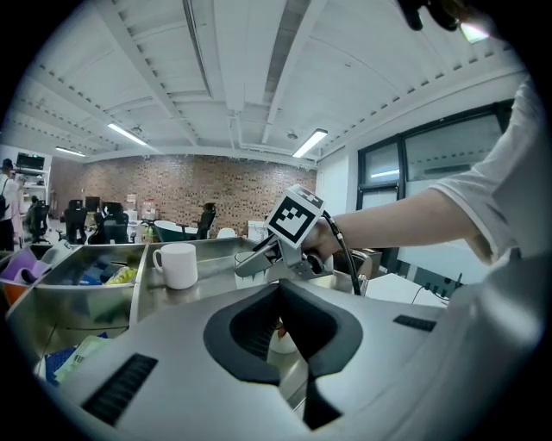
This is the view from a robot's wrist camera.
Say the depth of the spot at (302, 233).
0.18m.

Along the viewing direction, how far away is the spot at (222, 236)?
2.87m.

Between the spot at (382, 164) and the spot at (196, 220), how far is it?
4.45m.

